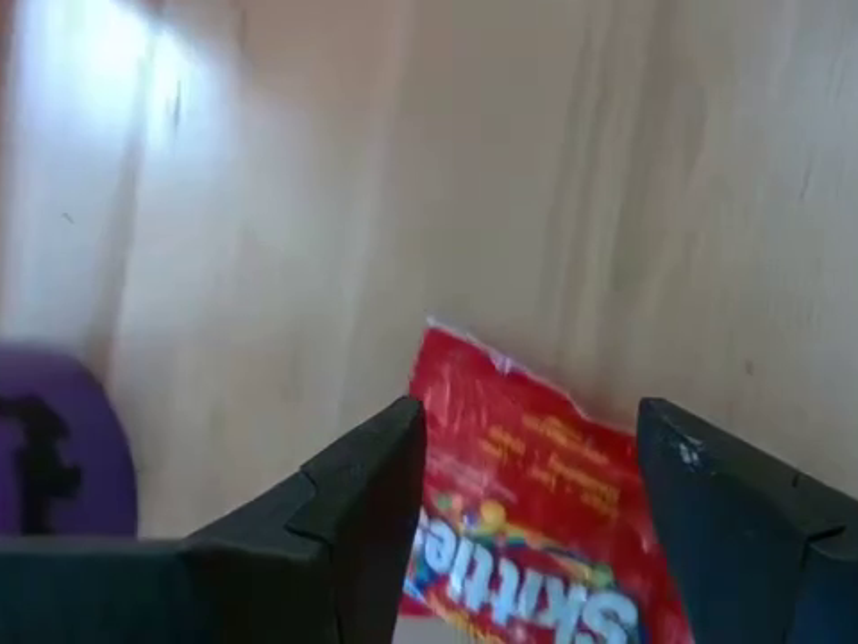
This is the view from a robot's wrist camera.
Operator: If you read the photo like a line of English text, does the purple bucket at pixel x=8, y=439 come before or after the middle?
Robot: before
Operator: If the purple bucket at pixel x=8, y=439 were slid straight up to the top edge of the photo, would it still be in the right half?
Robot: no
